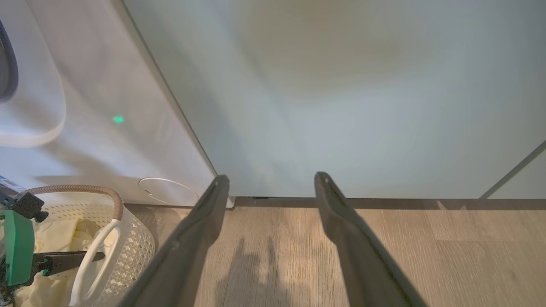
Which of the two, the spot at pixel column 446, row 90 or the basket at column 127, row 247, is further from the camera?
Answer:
basket at column 127, row 247
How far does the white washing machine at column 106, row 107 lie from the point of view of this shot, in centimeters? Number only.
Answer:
23.4
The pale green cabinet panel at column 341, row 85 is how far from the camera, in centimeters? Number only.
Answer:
18.9
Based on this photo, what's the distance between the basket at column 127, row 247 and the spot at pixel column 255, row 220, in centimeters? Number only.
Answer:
22.4
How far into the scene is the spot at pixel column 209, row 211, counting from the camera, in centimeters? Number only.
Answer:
8.1
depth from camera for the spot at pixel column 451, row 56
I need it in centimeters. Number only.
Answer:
16.1
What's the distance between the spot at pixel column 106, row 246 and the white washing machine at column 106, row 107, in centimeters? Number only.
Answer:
21.6
